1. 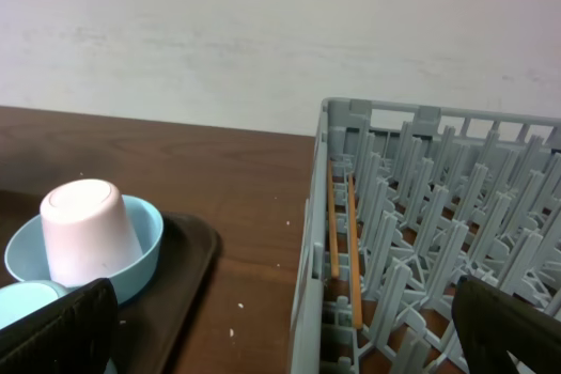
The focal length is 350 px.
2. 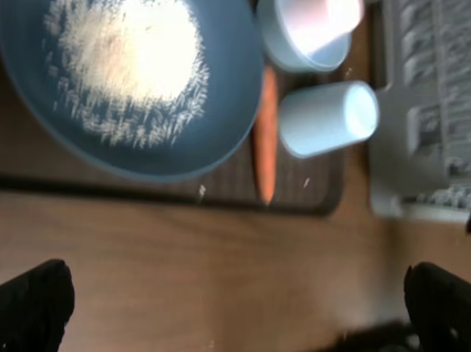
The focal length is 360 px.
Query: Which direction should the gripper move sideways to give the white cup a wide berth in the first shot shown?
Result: right
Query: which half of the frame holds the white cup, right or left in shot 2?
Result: right
